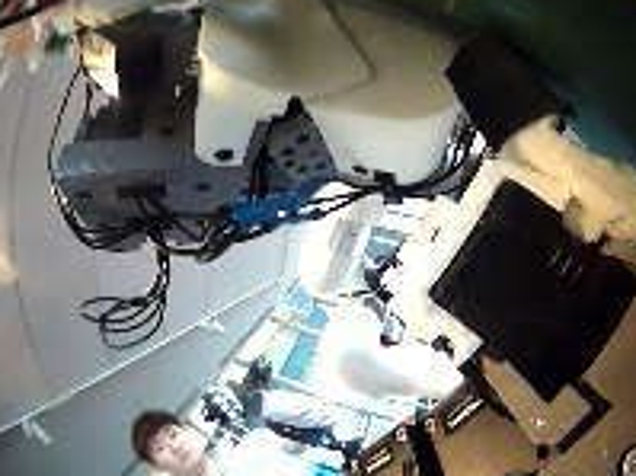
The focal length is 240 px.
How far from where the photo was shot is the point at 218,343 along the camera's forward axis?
2701 mm

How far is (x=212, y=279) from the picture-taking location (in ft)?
7.703

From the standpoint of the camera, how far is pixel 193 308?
2.162m

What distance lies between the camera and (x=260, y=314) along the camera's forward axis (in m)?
3.619

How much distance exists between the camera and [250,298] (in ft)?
10.530

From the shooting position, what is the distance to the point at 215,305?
249.1cm

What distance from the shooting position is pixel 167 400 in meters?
1.938

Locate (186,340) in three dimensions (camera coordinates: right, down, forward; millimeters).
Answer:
(-1320, 1002, 2143)

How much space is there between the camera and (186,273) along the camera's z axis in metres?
2.001

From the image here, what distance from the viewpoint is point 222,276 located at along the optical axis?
2.486 meters
